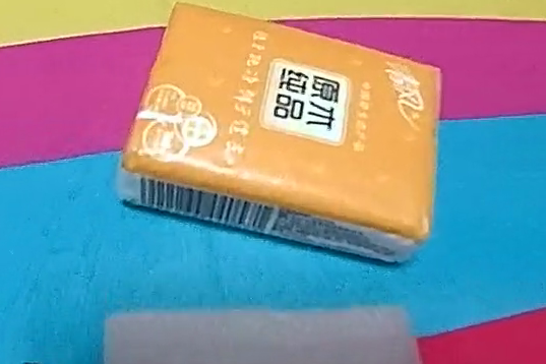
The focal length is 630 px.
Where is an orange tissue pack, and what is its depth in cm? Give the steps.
Position in the image: (289, 145)
Edges: (148, 83), (436, 161)
Span in pixels = sqrt((436 - 148)^2 + (161 - 83)^2) = 298 px
Physical span: about 7.1 cm
Distance = focal length * physical span / span in pixels = 630 * 7.1 / 298 = 15.0 cm
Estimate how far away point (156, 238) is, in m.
0.158
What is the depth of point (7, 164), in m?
0.159
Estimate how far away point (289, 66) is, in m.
0.150
